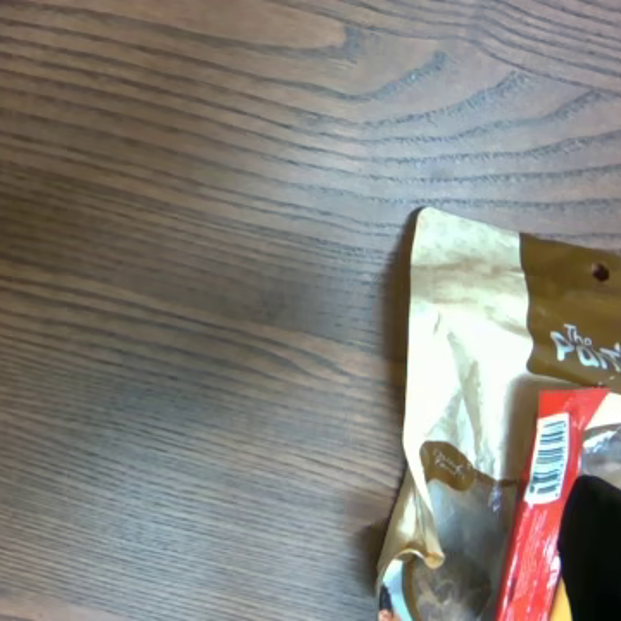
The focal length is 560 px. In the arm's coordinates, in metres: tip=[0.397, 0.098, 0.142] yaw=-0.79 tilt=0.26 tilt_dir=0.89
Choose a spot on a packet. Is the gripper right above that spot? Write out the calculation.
Packet: pixel (540, 316)
Where the gripper would land: (242, 323)
Offset right in the image ≈ 0.112 m
Offset up in the image ≈ 0.011 m
Image right, in the arm's axes = (cos(yaw), sin(yaw)) = (cos(-0.79), sin(-0.79)) = (0.704, -0.710)
Image up, in the arm's axes = (-sin(yaw), cos(yaw)) = (0.710, 0.704)
Move = offset right × image right + offset up × image up = 0.112 × (0.704, -0.710) + 0.011 × (0.710, 0.704) = (0.087, -0.072) m
New position = tip + move = (0.397, 0.098) + (0.087, -0.072) = (0.484, 0.026) m
Distance to move = √(0.087² + (-0.072)²) = 0.113 m
Lined up (within 0.02 m)? 0.113 ≥ 0.02, so no
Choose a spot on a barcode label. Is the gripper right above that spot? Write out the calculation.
Barcode label: pixel (552, 430)
Where the gripper would land: (242, 323)
Offset right in the image ≈ 0.113 m
Offset up in the image ≈ -0.027 m
Image right, in the arm's axes = (cos(yaw), sin(yaw)) = (cos(-0.79), sin(-0.79)) = (0.704, -0.710)
Image up, in the arm's axes = (-sin(yaw), cos(yaw)) = (0.710, 0.704)
Move = offset right × image right + offset up × image up = 0.113 × (0.704, -0.710) + (-0.027) × (0.710, 0.704) = (0.060, -0.099) m
New position = tip + move = (0.397, 0.098) + (0.060, -0.099) = (0.457, -0.001) m
Distance to move = √(0.060² + (-0.099)²) = 0.116 m
Lined up (within 0.02 m)? 0.116 ≥ 0.02, so no
